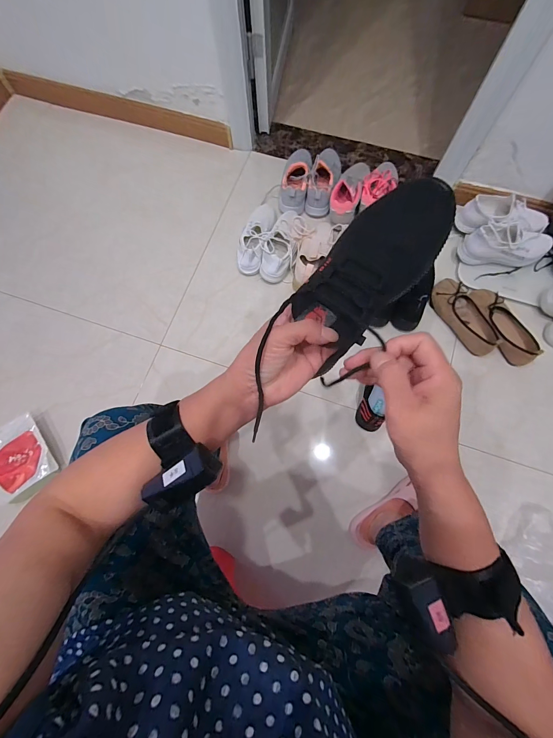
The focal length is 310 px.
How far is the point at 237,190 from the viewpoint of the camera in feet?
3.45

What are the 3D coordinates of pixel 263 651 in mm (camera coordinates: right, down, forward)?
(-11, 231, 256)

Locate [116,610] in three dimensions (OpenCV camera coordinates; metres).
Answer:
(-0.189, 0.286, 0.370)

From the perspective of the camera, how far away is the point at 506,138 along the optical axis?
31.91 inches

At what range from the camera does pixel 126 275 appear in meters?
0.98

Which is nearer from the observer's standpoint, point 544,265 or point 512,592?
point 512,592

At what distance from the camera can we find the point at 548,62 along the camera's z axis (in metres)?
0.66

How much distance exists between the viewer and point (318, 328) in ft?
0.91

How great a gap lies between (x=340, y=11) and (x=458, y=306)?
1.40 meters

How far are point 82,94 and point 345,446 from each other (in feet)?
5.59

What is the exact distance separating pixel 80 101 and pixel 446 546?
6.163 feet

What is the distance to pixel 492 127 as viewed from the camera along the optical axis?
79.5 centimetres

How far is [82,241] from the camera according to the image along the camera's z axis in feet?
3.40

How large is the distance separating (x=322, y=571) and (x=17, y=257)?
4.225 feet

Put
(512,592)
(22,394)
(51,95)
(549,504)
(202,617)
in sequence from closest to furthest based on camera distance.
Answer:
(512,592) < (202,617) < (549,504) < (22,394) < (51,95)

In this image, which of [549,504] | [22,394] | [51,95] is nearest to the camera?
[549,504]

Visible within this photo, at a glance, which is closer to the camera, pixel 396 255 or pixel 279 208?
pixel 396 255

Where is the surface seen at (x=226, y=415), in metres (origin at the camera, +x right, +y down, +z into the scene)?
(-0.048, 0.044, 0.298)

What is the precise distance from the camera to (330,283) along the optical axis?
305 millimetres

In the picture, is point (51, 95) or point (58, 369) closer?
point (58, 369)

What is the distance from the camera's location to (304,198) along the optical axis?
3.208 ft

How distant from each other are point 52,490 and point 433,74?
1.75m

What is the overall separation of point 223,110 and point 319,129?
1.102ft
